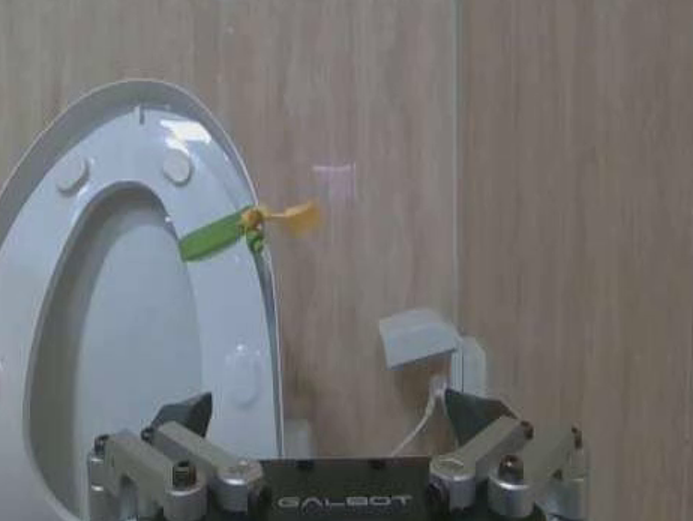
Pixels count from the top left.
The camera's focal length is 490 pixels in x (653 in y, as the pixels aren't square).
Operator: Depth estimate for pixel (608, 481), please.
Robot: Approximately 43.4 centimeters.
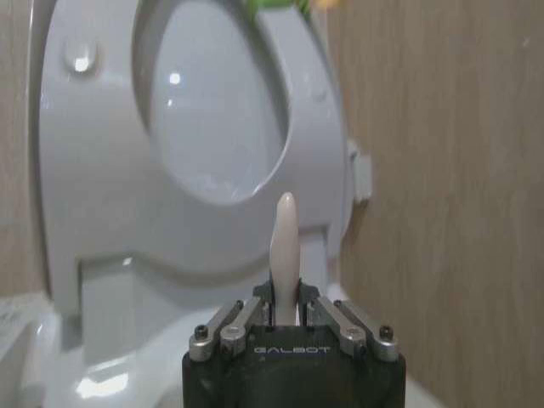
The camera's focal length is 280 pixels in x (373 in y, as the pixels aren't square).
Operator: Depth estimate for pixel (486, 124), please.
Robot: Approximately 49.6 centimeters.
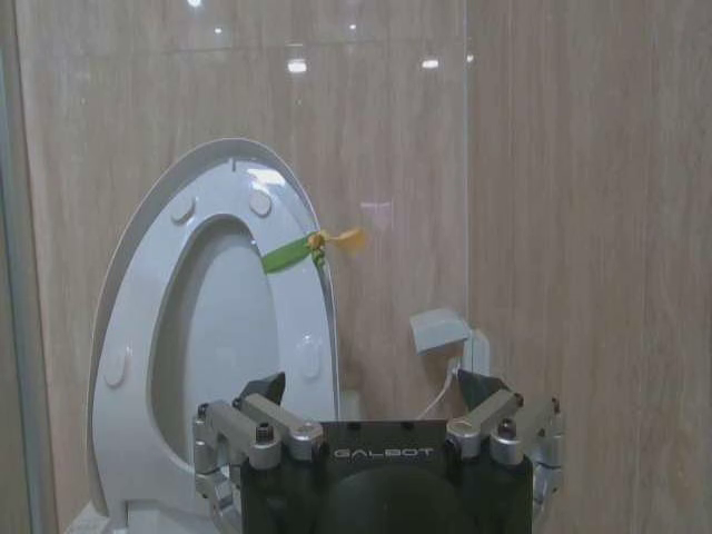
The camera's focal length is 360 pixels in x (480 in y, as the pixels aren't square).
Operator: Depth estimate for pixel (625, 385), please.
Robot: Approximately 34.2 centimeters.
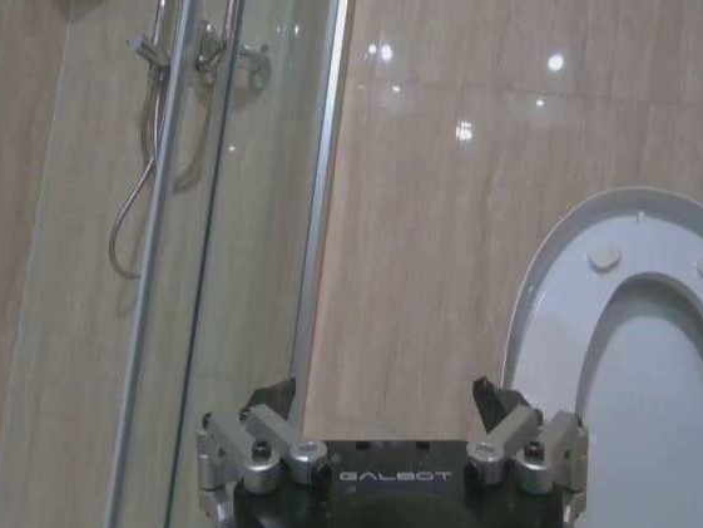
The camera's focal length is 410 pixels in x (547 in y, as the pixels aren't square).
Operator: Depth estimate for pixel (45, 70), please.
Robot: Approximately 114.7 centimeters.
